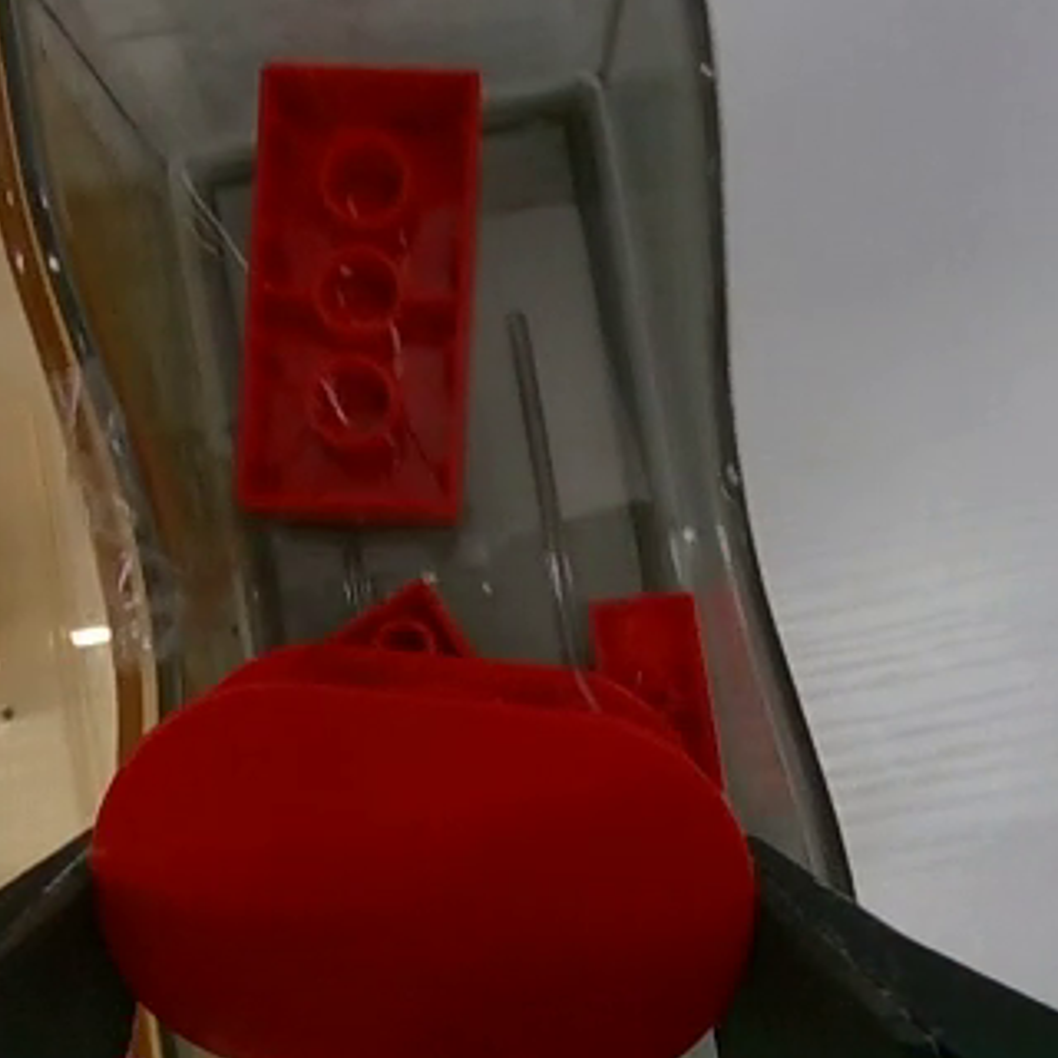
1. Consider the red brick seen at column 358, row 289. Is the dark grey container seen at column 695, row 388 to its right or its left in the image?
Right.
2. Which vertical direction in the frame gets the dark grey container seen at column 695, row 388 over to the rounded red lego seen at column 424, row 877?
Down.
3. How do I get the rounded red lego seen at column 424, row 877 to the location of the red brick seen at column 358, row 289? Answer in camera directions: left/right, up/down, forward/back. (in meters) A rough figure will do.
0.01 m left, 0.07 m up, 0.07 m forward.
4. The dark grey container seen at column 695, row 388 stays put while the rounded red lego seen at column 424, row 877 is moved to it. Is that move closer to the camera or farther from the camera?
Farther.
